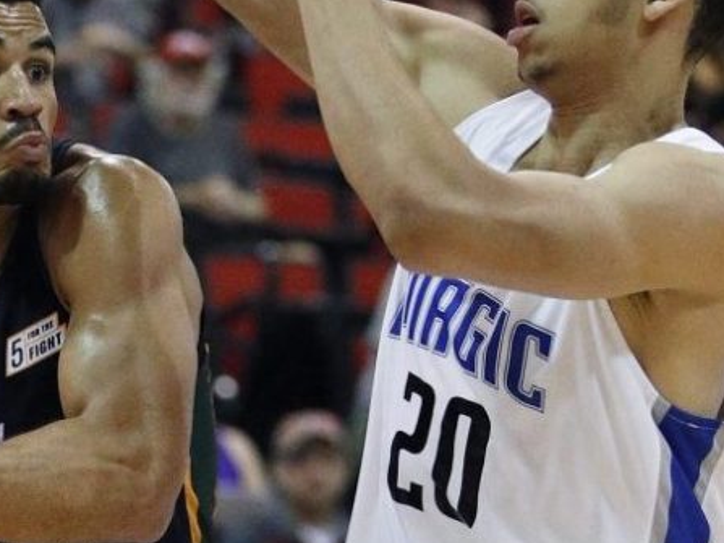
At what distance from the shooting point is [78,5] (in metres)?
12.8

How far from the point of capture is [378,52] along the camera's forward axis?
394 centimetres

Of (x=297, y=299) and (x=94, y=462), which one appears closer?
(x=94, y=462)

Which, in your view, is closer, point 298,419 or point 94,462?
point 94,462

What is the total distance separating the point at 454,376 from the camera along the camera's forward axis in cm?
419

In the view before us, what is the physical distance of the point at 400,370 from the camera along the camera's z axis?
429cm

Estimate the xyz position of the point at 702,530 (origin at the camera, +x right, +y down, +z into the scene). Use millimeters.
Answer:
(498, 381, 4214)

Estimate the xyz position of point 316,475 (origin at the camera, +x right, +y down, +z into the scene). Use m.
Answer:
(-0.15, 0.70, 9.71)

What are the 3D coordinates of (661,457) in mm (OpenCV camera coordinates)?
(432, 270, 4150)

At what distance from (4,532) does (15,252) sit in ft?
2.07

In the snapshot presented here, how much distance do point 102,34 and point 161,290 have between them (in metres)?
7.96

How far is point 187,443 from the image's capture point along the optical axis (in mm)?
4372

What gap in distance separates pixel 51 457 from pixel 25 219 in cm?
60

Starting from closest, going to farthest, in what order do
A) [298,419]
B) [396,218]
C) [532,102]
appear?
[396,218] → [532,102] → [298,419]

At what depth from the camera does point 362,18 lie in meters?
3.97

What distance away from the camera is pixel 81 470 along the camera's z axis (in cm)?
419

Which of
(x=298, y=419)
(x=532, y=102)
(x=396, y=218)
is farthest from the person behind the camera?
(x=298, y=419)

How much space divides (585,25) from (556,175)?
1.24ft

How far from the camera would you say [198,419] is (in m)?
4.78

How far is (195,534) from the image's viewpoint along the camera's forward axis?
15.5 ft

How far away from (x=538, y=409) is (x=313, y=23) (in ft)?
2.14

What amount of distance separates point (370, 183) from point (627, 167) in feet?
1.38

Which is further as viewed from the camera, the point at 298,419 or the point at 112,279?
the point at 298,419
